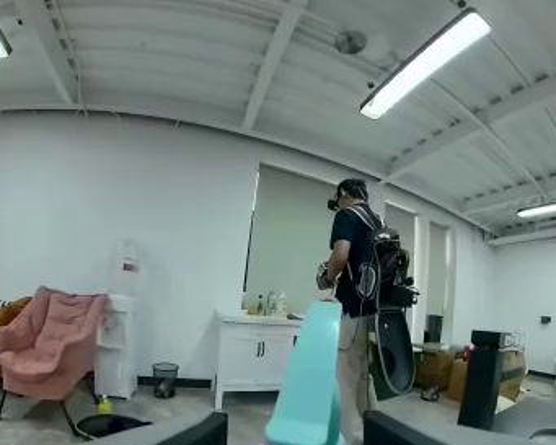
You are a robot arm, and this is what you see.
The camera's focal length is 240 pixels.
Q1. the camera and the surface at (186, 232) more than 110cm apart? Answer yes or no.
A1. Yes.

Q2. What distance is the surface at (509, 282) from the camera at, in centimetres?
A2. Around 352.8cm.

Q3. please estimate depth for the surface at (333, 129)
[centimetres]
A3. Around 289.2cm.

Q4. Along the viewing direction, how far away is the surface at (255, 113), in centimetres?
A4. Around 253.0cm.

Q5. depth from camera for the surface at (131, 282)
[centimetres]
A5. Around 189.8cm.

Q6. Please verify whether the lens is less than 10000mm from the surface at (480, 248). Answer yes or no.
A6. Yes.

